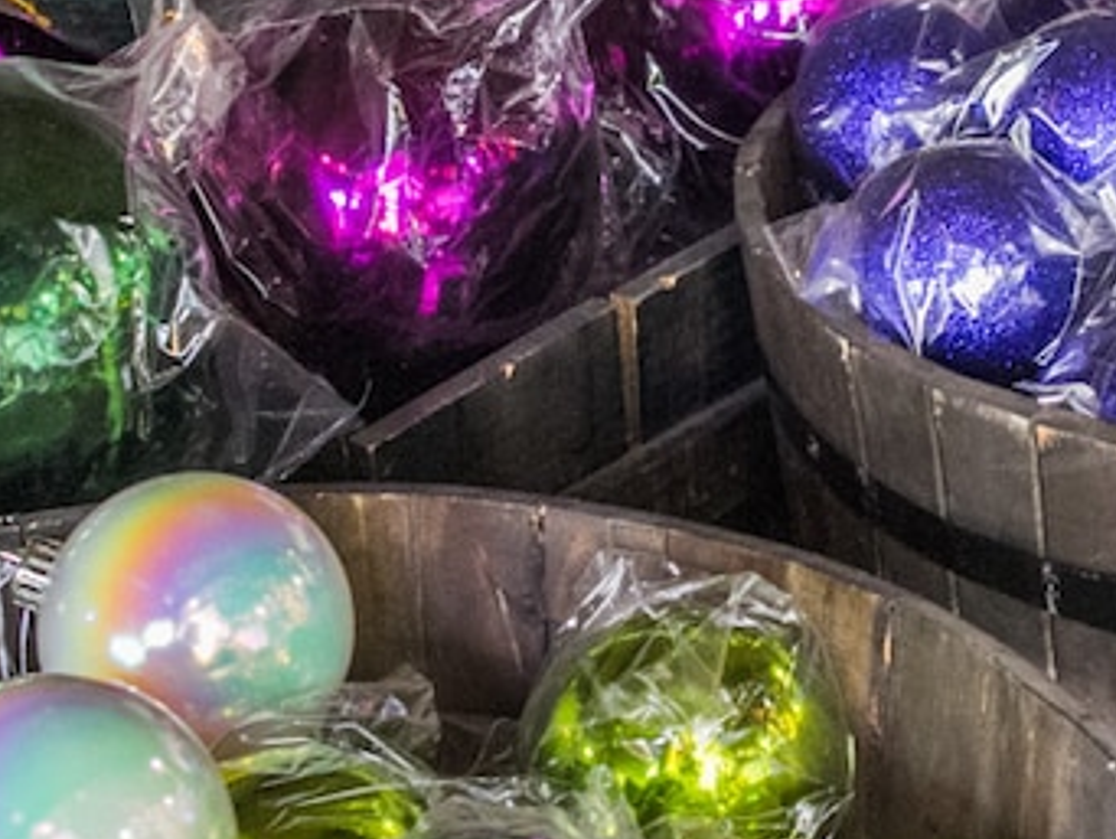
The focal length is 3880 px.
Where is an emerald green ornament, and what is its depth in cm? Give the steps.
Location: (703, 729)
Edge pixels: (572, 634), (830, 824)
Size in the image = √((830 − 572)² + (824 − 634)²) = 320 px
True size ≈ 10.6 cm
Depth = focal length × true size / size in the image = 3880 × 10.6 / 320 = 128.5 cm
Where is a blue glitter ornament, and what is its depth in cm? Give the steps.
Location: (961, 256)
Edge pixels: (820, 230), (1085, 282)
Size in the image = √((1085 − 820)² + (282 − 230)²) = 270 px
True size ≈ 10.4 cm
Depth = focal length × true size / size in the image = 3880 × 10.4 / 270 = 149.5 cm
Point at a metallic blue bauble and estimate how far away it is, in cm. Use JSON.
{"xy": [1114, 109], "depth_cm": 154.6}
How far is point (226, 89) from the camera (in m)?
1.511
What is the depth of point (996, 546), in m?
1.499
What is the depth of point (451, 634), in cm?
138.6
